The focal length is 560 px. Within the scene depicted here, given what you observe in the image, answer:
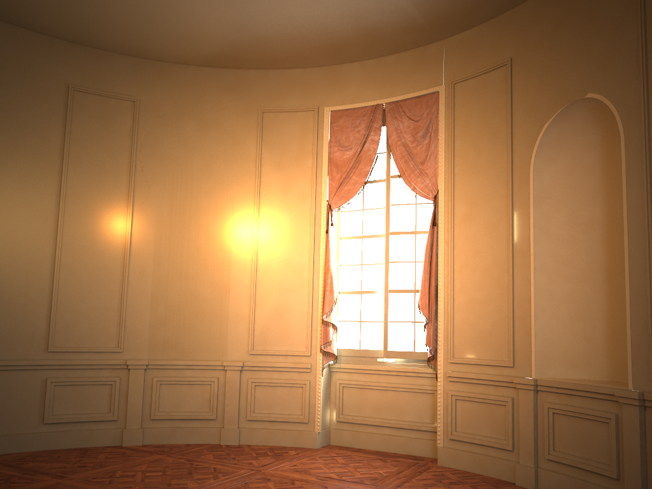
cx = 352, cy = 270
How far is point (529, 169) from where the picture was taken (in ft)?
16.2

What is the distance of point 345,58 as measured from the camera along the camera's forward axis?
628 cm

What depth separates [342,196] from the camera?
6.22 m

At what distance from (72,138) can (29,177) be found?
0.61 metres

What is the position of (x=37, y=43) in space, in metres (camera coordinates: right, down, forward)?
(-3.27, -2.36, 5.87)

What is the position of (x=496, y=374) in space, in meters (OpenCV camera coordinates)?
(1.29, 0.92, 5.04)

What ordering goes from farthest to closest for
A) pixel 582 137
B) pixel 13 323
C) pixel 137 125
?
pixel 137 125
pixel 13 323
pixel 582 137

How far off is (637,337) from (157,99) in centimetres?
542

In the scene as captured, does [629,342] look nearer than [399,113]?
Yes

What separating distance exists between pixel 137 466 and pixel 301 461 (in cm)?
147

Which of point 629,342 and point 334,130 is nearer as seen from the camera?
point 629,342

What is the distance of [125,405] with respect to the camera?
5987 mm

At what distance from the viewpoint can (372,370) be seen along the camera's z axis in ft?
19.9

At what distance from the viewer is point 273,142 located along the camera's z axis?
255 inches

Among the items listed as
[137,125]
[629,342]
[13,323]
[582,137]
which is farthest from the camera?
[137,125]

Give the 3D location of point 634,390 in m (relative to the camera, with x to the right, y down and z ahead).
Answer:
(1.93, 0.82, 3.86)

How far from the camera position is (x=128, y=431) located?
5910 mm

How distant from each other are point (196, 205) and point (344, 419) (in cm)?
290

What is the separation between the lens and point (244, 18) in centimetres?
553

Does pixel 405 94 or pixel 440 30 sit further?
pixel 405 94

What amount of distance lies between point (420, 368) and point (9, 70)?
514cm

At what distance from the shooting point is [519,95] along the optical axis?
5096mm

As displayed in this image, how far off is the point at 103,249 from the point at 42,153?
44.9 inches
